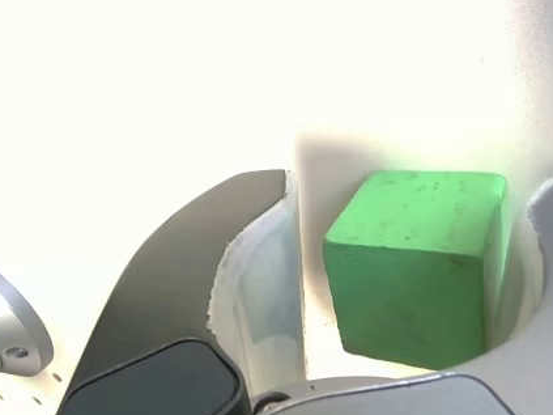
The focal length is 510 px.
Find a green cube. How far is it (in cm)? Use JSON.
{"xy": [435, 229], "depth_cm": 12.3}
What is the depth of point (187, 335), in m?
0.074
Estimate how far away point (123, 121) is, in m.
0.199
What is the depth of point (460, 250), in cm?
11.4
